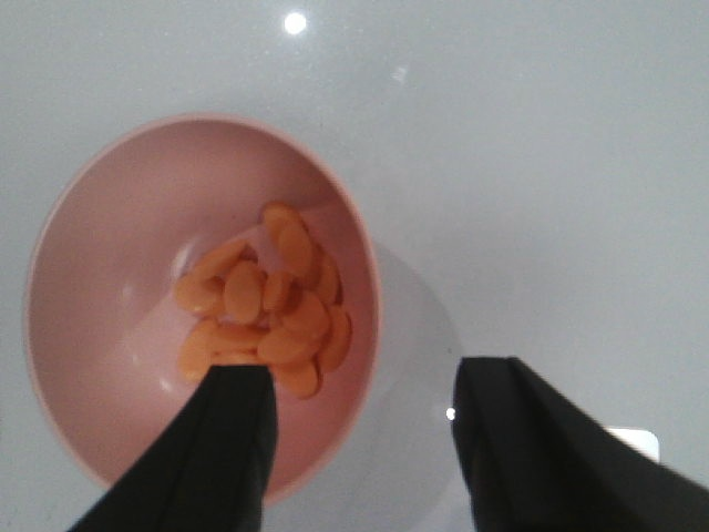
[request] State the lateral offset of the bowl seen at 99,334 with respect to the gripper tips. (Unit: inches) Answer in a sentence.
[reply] To line the gripper up with the bowl seen at 99,334, it needs to move 4.3 in to the left.
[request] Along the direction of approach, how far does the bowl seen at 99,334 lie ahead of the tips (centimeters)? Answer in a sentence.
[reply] The approach depth from the fingertips to the bowl seen at 99,334 is about 10.3 cm.
